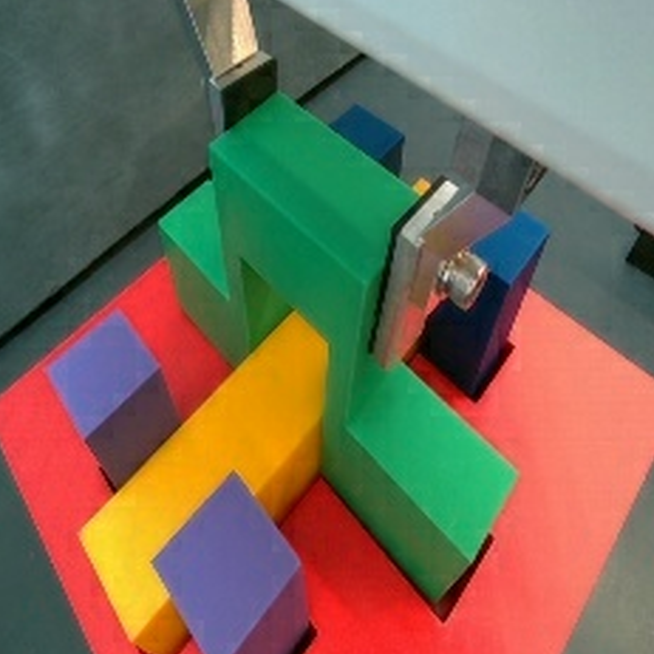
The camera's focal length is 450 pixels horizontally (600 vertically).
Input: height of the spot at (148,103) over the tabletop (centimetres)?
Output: 4.9
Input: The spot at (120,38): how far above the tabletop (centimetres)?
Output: 8.0
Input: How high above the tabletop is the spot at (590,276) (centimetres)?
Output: 0.0
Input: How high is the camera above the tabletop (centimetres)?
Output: 22.8
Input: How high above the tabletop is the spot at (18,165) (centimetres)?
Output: 5.7
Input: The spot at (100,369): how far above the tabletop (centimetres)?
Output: 10.8
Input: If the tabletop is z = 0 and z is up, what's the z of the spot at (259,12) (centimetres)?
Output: 5.8
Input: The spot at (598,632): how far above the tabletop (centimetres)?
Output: 0.0
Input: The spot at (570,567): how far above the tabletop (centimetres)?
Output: 5.3
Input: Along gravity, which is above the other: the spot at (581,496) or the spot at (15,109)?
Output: spot at (15,109)
